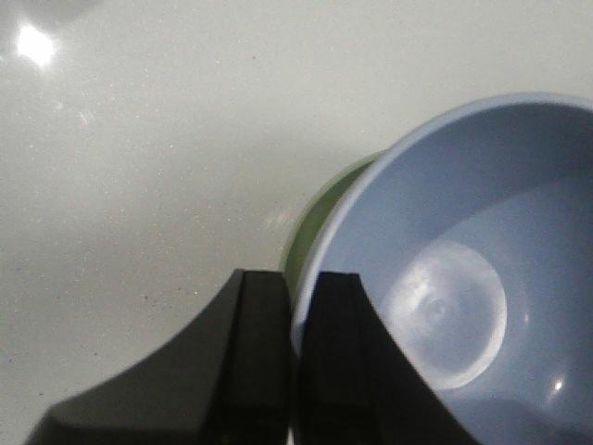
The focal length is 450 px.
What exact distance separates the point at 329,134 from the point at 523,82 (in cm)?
12.4

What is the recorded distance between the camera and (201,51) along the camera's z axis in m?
0.253

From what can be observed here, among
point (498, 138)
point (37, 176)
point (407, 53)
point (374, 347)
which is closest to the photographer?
point (374, 347)

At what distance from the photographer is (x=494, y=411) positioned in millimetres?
164

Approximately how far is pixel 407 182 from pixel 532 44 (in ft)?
0.634

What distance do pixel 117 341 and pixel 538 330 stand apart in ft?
0.636

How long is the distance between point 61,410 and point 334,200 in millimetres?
199

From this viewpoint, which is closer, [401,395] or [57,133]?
[401,395]

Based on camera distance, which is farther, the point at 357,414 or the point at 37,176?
the point at 37,176

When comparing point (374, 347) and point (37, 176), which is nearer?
point (374, 347)

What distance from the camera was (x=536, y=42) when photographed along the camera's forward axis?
0.920ft

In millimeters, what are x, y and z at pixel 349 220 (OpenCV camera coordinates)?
(17, 6, 144)

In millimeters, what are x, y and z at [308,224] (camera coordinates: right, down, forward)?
(6, 13, 253)

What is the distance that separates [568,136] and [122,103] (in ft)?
0.678

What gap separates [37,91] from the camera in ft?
0.782

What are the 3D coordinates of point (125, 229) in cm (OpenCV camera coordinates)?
(-9.0, 1.4, 23.8)

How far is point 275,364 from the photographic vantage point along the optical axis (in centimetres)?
8.0

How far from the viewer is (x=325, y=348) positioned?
8.5 cm

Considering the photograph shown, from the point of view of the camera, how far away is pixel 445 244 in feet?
0.554

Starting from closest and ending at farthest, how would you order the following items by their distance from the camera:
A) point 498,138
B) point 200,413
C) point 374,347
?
point 200,413 < point 374,347 < point 498,138

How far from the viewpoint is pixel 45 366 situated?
0.228 meters

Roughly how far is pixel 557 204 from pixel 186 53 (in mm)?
195

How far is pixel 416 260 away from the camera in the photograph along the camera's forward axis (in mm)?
168
